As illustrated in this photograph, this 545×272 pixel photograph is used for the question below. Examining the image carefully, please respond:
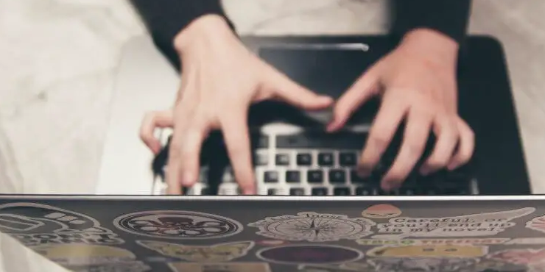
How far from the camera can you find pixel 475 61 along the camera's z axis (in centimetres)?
53

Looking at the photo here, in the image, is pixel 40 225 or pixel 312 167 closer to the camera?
pixel 40 225

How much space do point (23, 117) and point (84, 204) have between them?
11.9 inches

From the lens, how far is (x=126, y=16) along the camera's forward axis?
589 millimetres

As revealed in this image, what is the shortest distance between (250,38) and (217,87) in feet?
0.25

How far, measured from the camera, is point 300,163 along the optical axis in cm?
47

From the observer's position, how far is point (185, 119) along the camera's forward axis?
0.49 metres

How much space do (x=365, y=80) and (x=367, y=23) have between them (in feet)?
0.31

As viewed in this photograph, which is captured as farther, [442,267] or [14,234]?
[442,267]

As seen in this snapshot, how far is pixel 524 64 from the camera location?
1.78 feet

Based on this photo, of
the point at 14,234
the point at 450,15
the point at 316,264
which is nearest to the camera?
the point at 14,234

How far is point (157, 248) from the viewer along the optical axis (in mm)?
378

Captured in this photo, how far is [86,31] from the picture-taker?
0.59m

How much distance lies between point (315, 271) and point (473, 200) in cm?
19

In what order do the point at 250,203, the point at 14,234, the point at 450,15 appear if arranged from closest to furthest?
1. the point at 250,203
2. the point at 14,234
3. the point at 450,15

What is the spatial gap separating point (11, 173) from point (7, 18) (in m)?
0.16

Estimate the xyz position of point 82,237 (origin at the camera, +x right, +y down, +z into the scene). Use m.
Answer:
(-0.11, 0.06, 0.35)

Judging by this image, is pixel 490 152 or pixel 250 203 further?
pixel 490 152

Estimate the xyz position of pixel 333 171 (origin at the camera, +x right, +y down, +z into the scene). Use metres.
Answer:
(0.05, 0.03, 0.46)

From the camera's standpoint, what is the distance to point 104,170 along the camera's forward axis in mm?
502

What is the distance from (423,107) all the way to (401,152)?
0.05m

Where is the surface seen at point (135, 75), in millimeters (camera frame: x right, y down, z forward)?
(-120, -54, 547)

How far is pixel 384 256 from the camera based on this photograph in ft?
1.29
